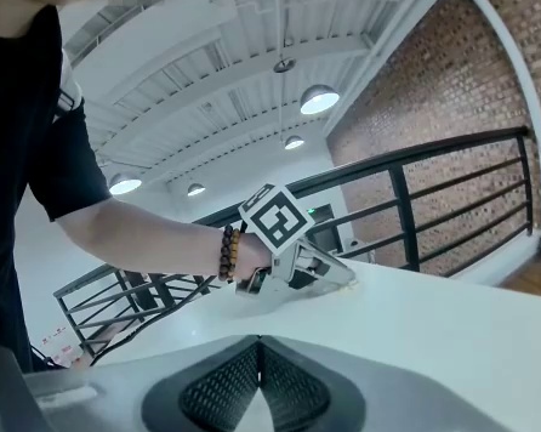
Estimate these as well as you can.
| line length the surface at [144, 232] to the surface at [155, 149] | 4.4 m |
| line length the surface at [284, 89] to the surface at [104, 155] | 3.7 m |
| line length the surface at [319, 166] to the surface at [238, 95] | 3.5 m |
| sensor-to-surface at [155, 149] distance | 3.6 m |
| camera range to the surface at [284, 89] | 3.4 m |
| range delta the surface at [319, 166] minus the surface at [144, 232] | 5.7 m |
